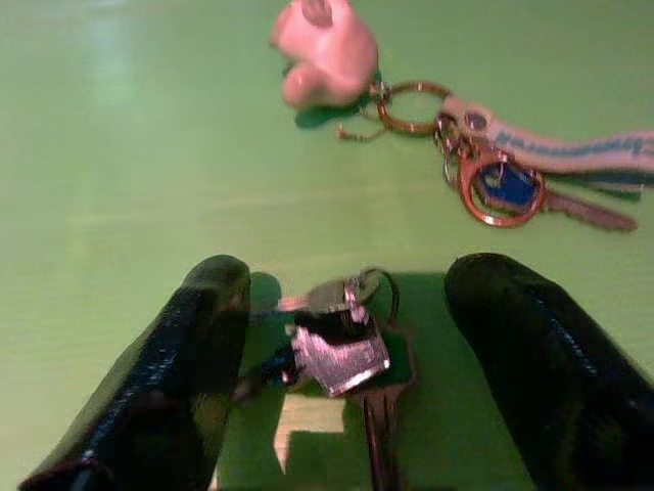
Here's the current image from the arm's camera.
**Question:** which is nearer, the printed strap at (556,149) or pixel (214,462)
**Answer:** Pixel (214,462).

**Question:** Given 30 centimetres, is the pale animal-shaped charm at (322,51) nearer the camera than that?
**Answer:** Yep.

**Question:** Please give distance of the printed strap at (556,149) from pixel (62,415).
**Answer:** ~15.5 centimetres.

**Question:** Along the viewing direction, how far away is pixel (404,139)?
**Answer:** ~13.7 centimetres.

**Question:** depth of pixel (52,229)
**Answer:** ~12.6 centimetres.

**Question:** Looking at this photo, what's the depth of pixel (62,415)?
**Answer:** ~10.1 centimetres.

